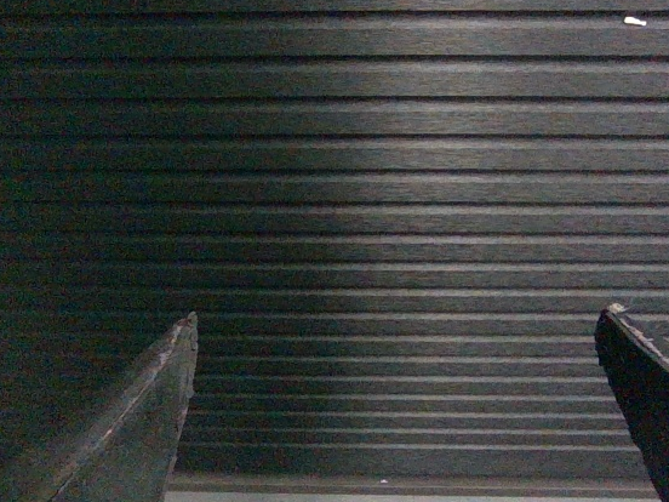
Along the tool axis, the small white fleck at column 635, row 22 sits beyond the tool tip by 19.8 centimeters.
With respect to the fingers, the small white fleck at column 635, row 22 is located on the right.
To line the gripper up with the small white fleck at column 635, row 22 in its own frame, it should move 13.7 centimeters right and 3.2 centimeters up.
